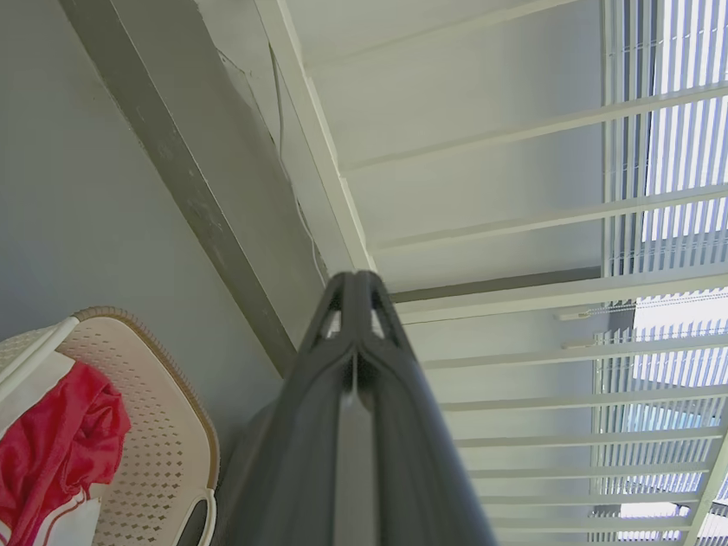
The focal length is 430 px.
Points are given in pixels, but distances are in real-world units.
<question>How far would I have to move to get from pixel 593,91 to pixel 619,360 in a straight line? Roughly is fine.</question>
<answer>Approx. 25 inches</answer>
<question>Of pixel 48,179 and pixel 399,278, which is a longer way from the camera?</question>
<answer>Pixel 399,278</answer>
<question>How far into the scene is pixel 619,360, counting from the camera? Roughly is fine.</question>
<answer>Approx. 43 inches</answer>
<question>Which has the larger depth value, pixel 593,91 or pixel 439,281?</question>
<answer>Pixel 439,281</answer>
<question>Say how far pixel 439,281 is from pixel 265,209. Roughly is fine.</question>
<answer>Approx. 23 inches</answer>
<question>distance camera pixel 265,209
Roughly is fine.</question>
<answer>Approx. 35 inches</answer>
